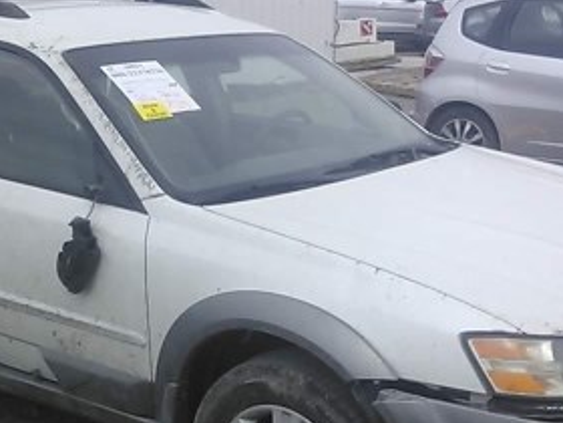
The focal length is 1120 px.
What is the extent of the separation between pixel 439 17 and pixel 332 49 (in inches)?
281

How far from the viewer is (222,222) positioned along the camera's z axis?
132 inches

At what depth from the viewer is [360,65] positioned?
66.8 ft

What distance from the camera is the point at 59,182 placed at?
12.2 feet

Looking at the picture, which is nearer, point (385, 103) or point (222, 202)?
point (222, 202)

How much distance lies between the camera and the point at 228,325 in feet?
10.5

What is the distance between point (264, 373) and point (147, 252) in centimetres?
56

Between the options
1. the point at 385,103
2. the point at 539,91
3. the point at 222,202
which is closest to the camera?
the point at 222,202

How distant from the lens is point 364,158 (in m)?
4.05

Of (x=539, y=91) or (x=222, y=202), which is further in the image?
(x=539, y=91)

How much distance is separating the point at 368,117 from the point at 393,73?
1504 centimetres

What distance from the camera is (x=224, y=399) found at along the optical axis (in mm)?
3244

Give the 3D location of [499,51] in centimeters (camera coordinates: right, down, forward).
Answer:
(172, -126, 895)

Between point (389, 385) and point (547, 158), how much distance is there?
19.9ft

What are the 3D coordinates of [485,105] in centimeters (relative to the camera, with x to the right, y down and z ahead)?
(160, -83, 888)

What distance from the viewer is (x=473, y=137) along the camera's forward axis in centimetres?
907

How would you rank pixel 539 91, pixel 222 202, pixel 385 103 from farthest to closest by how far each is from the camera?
pixel 539 91
pixel 385 103
pixel 222 202

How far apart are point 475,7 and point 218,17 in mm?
5022

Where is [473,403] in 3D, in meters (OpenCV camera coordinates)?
(0.49, 0.49, 2.82)

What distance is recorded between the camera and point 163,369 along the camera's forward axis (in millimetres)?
3396

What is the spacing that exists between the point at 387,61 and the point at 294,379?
18.4 meters

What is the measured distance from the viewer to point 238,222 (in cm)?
335
